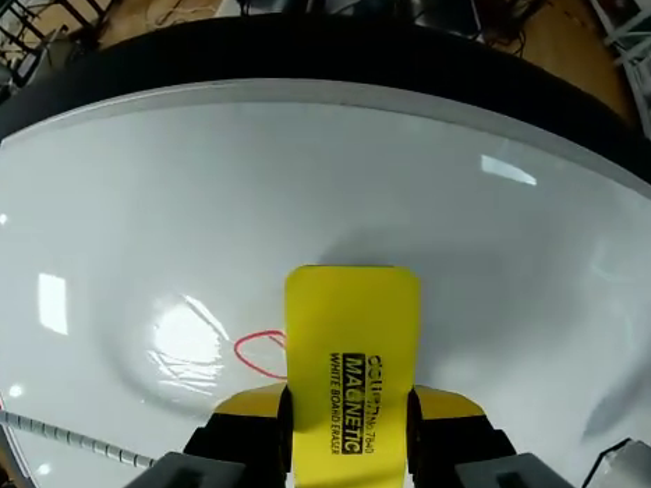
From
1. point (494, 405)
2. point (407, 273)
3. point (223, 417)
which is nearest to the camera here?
point (223, 417)

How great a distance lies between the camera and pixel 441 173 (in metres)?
0.146

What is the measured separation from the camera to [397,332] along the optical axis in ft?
0.307

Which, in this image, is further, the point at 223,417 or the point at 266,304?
the point at 266,304

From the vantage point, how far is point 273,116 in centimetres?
15.0

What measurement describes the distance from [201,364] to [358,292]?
0.349ft

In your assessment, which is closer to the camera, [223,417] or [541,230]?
[223,417]

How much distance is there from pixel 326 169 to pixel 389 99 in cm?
5.5

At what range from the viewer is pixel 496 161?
0.146 m

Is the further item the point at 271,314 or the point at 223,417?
the point at 271,314

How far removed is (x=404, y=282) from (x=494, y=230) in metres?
0.085

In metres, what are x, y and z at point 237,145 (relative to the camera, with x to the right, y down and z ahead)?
(-0.048, -0.054, 0.149)

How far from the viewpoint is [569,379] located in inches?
5.37

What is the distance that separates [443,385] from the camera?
140 millimetres

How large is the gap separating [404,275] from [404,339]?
2.2 centimetres

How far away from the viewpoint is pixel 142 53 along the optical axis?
15.8cm

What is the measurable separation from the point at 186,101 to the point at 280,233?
10.6cm

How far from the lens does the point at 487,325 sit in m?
0.141

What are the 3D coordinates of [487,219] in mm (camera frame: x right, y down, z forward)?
(88, -15, 144)

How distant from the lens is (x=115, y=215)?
0.492ft

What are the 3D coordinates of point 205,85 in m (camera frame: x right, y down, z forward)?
(-0.075, -0.098, 0.152)

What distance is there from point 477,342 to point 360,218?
9.4 cm

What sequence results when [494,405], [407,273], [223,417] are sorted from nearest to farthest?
1. [223,417]
2. [407,273]
3. [494,405]
